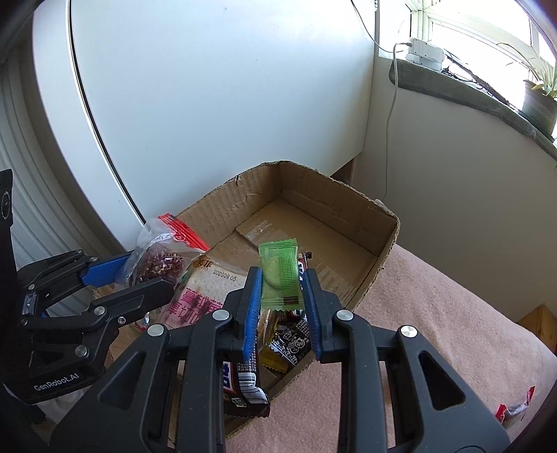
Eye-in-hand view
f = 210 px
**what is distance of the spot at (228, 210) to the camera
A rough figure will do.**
237 mm

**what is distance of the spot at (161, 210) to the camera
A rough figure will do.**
235 mm

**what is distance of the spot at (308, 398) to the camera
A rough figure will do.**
129 mm

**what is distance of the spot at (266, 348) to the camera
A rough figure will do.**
149 mm

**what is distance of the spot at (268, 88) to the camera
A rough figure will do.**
262 mm

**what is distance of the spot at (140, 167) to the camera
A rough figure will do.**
189 mm

